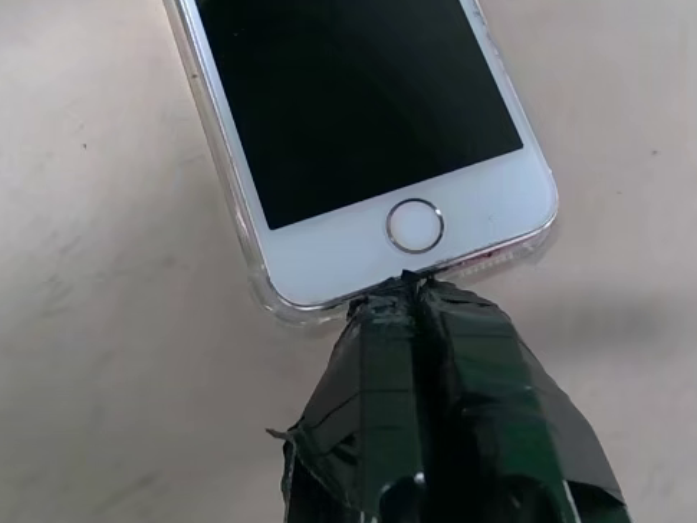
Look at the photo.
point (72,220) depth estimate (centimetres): 10.9
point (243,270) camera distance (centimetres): 11.0
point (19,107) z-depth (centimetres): 11.2
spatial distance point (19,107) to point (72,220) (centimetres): 2.6
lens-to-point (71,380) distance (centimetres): 10.5
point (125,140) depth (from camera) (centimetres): 11.2
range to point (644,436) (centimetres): 11.1
